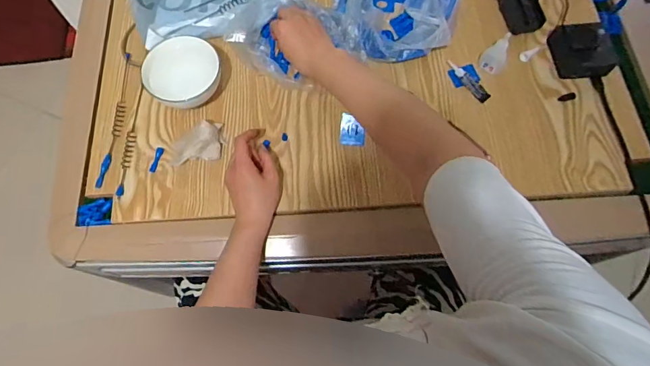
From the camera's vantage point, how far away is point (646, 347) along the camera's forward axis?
25.7cm

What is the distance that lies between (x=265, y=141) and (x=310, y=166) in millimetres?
76

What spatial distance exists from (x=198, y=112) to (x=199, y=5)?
0.21 meters

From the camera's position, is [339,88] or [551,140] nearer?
[339,88]

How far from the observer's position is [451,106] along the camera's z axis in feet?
2.15

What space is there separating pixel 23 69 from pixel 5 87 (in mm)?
105

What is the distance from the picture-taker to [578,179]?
626 mm

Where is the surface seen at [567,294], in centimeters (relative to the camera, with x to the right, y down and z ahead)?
(15.1, 6.9, 28.4)

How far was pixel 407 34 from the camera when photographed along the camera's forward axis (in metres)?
0.66

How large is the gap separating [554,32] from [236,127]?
526 millimetres

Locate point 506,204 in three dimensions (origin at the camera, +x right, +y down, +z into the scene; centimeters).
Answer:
(14.8, 1.7, 36.5)

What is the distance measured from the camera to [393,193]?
59.4cm

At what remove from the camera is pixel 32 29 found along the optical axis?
1734 millimetres

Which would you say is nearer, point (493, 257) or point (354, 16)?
point (493, 257)

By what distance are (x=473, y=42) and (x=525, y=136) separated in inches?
6.90

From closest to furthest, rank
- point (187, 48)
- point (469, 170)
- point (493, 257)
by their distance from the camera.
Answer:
point (493, 257) < point (469, 170) < point (187, 48)

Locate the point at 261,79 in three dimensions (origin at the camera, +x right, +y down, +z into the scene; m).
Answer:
(-0.101, -0.163, 0.668)

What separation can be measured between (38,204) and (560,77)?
176.3 cm

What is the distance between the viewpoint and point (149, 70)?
0.61 metres

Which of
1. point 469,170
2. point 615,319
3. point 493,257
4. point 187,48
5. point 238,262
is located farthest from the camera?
point 187,48

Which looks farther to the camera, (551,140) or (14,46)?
(14,46)

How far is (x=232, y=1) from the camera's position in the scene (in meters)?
0.71

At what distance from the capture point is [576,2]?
69.4cm
